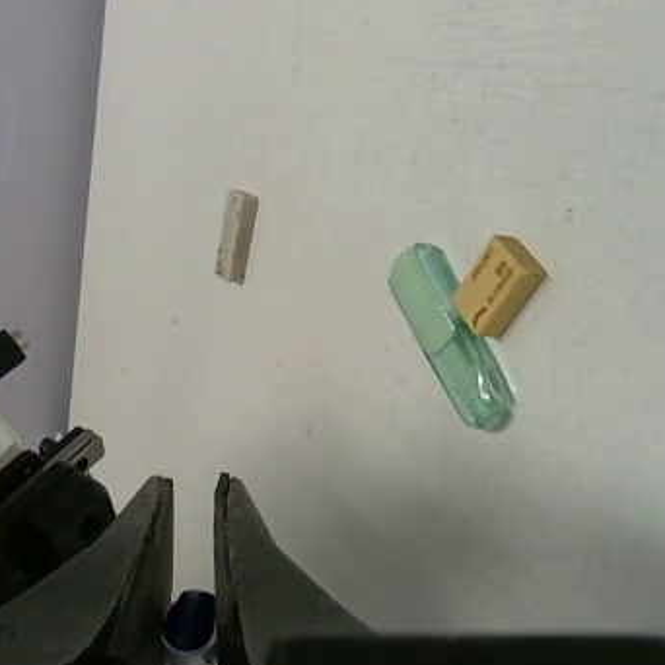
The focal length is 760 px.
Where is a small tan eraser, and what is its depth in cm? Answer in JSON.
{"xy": [508, 273], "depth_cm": 27.4}
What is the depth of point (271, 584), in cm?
9.2
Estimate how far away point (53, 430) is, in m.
0.887
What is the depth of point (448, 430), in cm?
32.2
